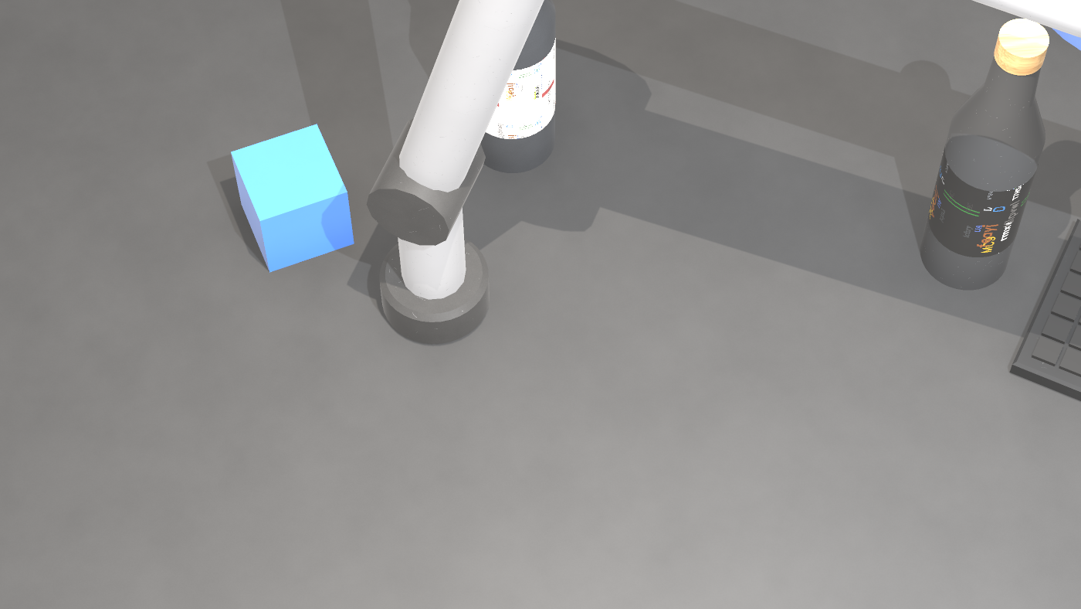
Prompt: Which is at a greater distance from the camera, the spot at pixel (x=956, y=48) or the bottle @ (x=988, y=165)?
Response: The spot at pixel (x=956, y=48).

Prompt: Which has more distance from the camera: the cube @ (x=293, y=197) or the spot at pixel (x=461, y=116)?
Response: The cube @ (x=293, y=197).

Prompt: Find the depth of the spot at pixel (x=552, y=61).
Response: 150 cm.

